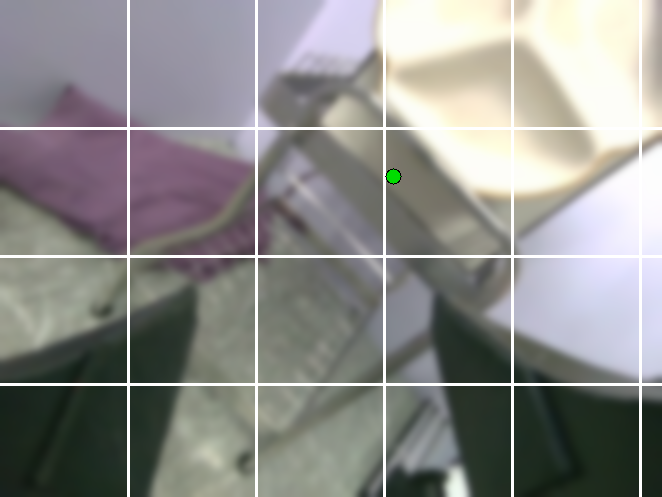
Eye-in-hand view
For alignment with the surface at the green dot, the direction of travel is right.
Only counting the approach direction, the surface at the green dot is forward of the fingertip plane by seventeen centimetres.
